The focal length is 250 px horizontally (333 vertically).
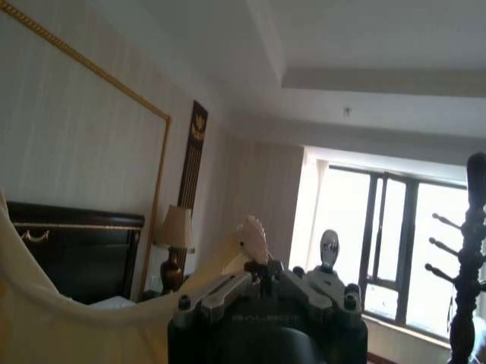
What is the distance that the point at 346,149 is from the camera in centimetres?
334.2

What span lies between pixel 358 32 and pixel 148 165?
2053 millimetres

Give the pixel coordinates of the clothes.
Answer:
(46, 319)

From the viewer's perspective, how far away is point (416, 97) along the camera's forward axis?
2334 mm

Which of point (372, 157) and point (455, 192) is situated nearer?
point (372, 157)

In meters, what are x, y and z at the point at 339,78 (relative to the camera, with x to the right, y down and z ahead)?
(0.944, -0.834, 2.495)

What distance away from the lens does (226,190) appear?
13.223 ft

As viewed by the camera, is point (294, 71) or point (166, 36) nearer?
point (166, 36)

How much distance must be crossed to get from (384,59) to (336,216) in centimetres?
267.6

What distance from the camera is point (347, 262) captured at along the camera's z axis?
170.35 inches

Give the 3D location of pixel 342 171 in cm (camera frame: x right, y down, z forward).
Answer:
(181.1, -22.6, 460.8)

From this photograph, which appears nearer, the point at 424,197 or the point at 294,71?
the point at 294,71

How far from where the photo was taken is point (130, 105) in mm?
2131

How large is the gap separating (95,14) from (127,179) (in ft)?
3.193

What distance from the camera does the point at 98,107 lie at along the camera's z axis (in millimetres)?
1851

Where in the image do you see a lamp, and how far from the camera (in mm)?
(175, 228), 2449 mm

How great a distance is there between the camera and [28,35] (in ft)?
4.635

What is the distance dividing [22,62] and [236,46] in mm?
1536

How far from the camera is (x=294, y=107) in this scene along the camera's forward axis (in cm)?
315.5
